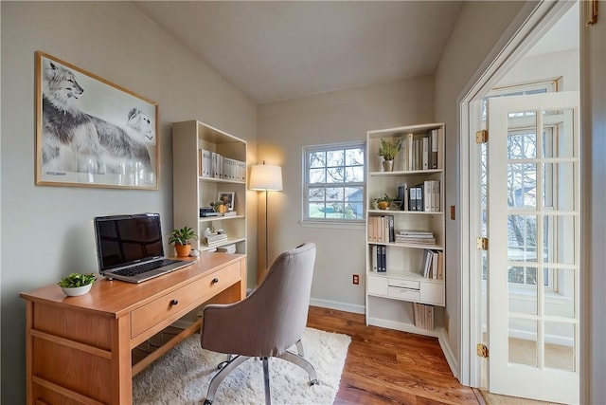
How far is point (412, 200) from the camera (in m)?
2.19
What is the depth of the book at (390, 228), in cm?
228.9
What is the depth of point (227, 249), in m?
2.38
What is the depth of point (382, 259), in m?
2.34
